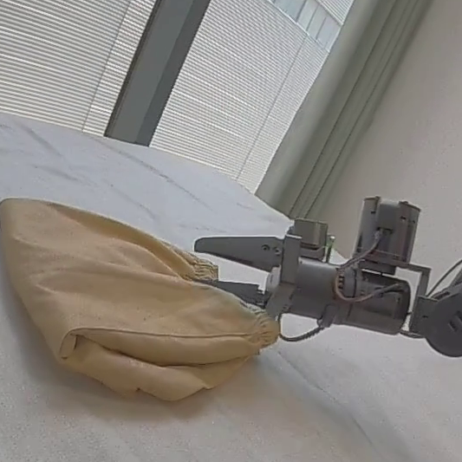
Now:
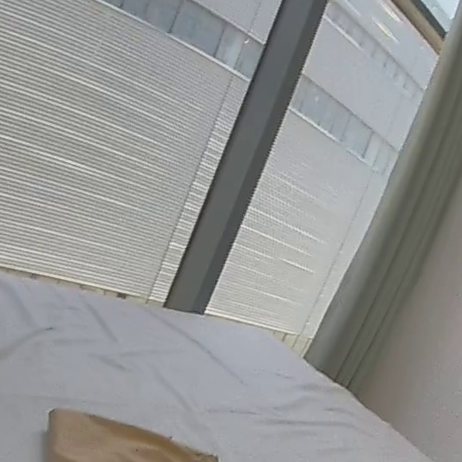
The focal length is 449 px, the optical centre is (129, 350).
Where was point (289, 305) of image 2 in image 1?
[238, 143]
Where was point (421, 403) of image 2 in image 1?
hidden
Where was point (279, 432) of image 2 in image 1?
hidden
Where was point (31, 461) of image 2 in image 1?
out of view
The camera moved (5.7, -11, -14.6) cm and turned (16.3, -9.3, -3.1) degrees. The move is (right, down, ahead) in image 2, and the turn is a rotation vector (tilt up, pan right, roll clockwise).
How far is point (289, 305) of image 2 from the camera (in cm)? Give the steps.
In image 1: (238, 143)
Lens distortion: too large to triangulate
Estimated depth ≈ 191.6 cm
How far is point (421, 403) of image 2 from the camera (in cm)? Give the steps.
In image 1: hidden, so can't triangulate
Estimated depth ≈ 186.6 cm
